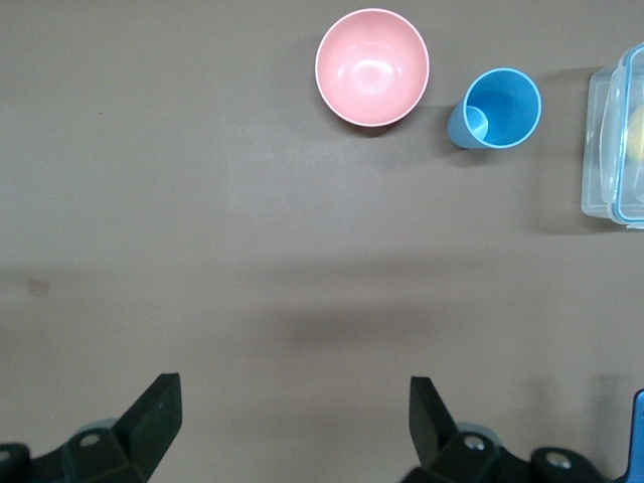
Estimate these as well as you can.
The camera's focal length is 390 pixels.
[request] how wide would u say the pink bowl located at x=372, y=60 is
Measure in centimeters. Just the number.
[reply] 13.3
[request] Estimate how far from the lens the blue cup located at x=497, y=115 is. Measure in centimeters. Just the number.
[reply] 48.7
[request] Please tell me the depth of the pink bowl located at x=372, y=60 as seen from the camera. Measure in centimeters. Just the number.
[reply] 49.3
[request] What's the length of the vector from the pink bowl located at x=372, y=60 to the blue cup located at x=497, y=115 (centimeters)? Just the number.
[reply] 17.2
